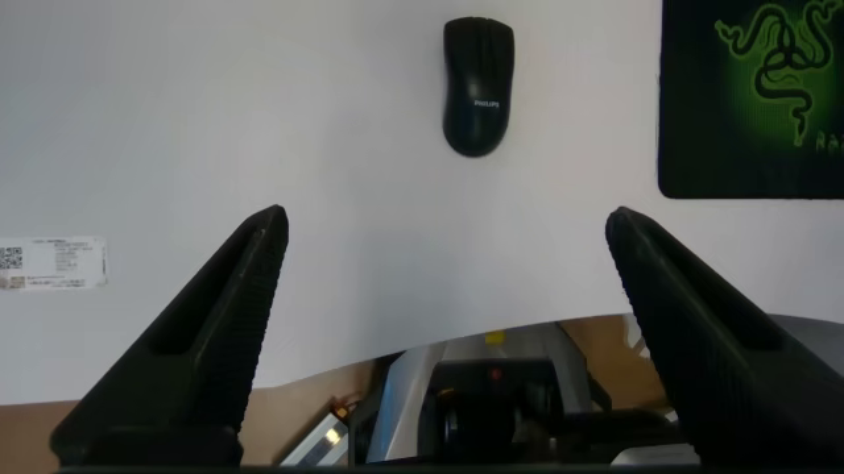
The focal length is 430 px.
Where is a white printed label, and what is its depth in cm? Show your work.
Position in the image: (49, 263)
Edges: (52, 237), (53, 290)
Apparent size = sqrt((53 - 52)**2 + (290 - 237)**2) = 53 px
Real size ~ 4.0 cm
Depth = focal length * real size / apparent size = 430 * 4.0 / 53 = 32.5 cm
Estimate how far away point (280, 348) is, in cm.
34.3
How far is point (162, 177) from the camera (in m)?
0.32
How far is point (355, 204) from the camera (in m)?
0.35
